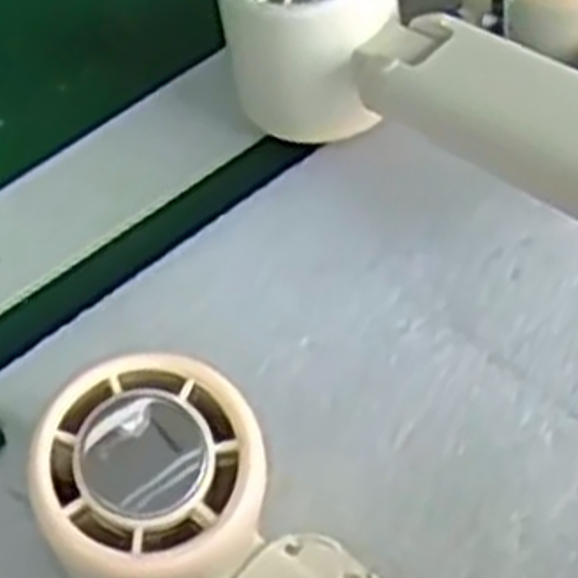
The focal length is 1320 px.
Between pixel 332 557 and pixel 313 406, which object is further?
pixel 313 406

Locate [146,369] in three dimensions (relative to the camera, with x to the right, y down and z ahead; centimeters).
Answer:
(-3.5, 2.0, 32.2)

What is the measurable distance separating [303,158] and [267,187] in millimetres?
15

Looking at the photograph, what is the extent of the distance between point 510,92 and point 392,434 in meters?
0.100

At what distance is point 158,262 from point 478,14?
0.124 metres

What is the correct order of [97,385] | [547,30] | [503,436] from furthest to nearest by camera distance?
[547,30]
[503,436]
[97,385]

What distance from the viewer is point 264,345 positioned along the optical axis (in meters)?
0.386

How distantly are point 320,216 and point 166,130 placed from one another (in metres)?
0.063

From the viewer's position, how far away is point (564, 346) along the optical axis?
37.9 cm

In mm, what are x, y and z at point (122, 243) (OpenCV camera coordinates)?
(-53, -14, 416)

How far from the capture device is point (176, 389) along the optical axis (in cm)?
31.9

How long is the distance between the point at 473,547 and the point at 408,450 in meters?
0.031

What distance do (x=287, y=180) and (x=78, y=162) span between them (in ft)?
0.223

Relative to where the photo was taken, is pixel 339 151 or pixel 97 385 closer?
pixel 97 385

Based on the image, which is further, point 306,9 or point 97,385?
point 306,9

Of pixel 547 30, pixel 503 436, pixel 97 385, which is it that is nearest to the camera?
pixel 97 385

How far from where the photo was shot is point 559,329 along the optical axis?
0.382 metres

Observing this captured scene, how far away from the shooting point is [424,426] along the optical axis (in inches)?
14.57

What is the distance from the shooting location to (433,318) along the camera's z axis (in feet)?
1.270

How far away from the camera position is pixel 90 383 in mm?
321

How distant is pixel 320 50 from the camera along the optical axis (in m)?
0.396

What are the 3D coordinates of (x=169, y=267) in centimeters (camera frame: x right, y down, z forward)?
(-3.6, -0.6, 40.1)

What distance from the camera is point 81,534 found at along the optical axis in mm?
305
